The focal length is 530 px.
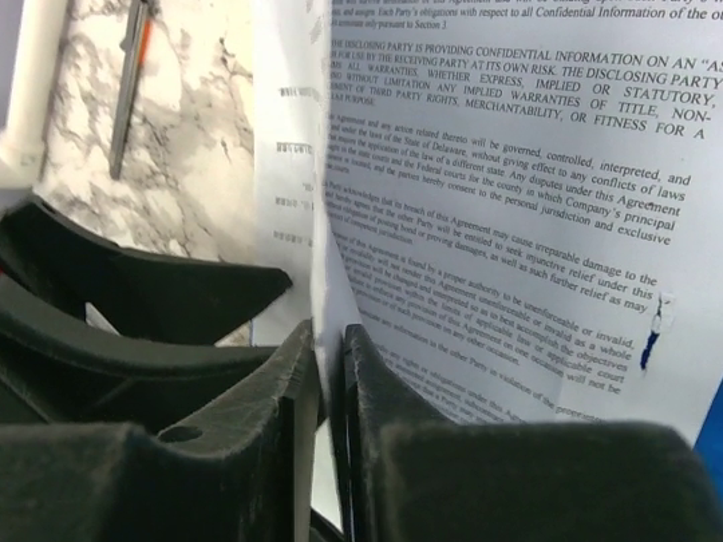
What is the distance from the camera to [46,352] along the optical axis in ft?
0.412

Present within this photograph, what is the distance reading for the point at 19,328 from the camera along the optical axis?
4.79 inches

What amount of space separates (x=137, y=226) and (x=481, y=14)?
0.279 metres

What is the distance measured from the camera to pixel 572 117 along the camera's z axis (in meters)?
0.166

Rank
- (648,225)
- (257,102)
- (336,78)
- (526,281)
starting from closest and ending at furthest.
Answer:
(648,225) → (526,281) → (336,78) → (257,102)

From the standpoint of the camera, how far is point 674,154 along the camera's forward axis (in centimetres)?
15.1

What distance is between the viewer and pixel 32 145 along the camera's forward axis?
0.424m

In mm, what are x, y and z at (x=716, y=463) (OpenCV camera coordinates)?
(112, 61, 166)

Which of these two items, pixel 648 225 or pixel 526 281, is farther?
pixel 526 281

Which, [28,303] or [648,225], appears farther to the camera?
[648,225]

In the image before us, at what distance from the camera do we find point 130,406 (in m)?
0.148

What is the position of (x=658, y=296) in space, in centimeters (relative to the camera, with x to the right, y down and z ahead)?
(9.0, 0.8, 16.0)

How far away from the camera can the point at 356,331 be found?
0.138 metres

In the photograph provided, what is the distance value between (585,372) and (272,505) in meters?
0.139

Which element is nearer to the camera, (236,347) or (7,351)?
(7,351)

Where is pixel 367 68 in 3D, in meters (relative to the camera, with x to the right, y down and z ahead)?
(0.002, -0.083, 0.214)

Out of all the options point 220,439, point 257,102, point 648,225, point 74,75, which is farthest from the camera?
point 74,75

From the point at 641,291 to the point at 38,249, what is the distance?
226 mm

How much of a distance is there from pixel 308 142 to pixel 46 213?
0.115m

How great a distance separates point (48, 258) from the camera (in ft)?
0.705

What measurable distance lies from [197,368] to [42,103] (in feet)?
1.206

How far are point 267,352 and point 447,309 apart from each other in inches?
3.05

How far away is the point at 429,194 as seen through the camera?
205mm
